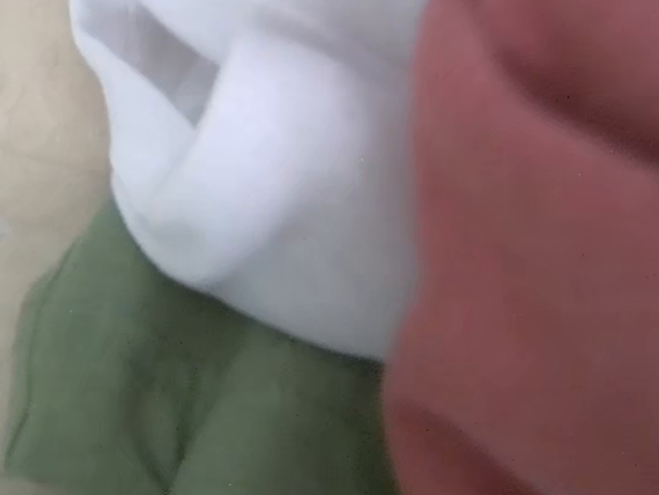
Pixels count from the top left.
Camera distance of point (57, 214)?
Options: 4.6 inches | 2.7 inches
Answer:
4.6 inches
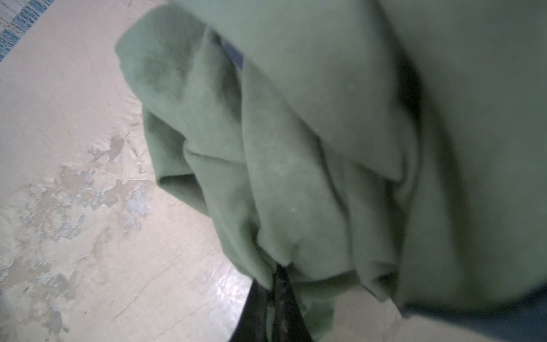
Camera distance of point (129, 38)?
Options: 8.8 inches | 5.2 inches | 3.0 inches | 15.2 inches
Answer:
3.0 inches
